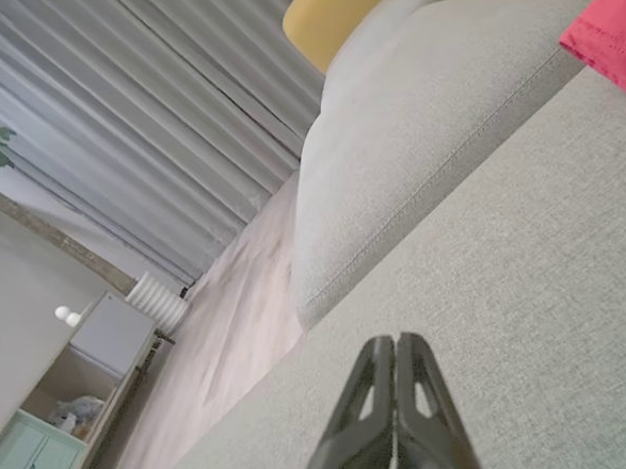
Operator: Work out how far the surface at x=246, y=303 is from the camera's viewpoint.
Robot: Roughly 8.0 ft
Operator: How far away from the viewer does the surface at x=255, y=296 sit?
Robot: Roughly 7.8 ft
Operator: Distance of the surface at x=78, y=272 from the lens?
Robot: Roughly 11.9 ft
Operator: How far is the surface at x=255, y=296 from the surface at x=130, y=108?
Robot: Roughly 6.5 ft
